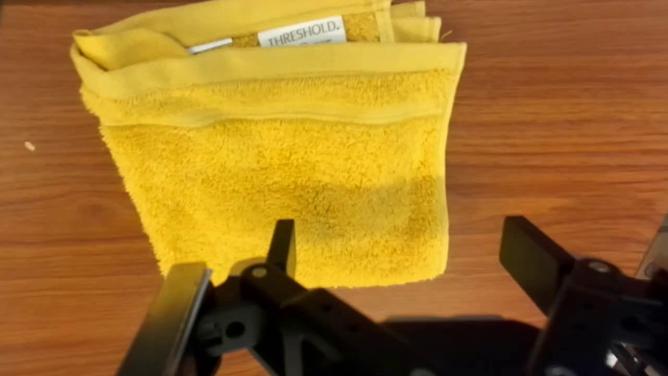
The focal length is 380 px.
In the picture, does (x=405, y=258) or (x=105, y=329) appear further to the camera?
(x=105, y=329)

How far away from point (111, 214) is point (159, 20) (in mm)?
115

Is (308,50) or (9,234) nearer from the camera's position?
(308,50)

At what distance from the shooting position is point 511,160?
226 mm

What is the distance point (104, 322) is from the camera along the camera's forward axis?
10.52 inches

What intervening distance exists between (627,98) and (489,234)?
0.107m

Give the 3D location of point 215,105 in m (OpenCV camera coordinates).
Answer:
(-0.057, -0.040, 0.183)

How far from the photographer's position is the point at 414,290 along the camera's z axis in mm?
274

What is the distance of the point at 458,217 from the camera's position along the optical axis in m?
0.244

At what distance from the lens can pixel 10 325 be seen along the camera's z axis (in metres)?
0.263

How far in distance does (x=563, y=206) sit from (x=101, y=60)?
0.886 feet

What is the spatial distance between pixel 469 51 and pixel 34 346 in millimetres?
348

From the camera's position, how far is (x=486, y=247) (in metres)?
0.258

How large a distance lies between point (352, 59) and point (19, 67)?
156 millimetres

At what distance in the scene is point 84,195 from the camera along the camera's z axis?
0.215m

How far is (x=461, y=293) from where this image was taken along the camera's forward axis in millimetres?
278

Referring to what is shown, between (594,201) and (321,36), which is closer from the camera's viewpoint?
(321,36)

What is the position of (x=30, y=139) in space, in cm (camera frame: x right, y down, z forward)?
(-15.8, -2.6, 19.8)

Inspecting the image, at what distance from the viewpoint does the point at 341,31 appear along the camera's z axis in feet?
0.582

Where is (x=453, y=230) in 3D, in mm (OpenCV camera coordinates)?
(76, 26, 248)
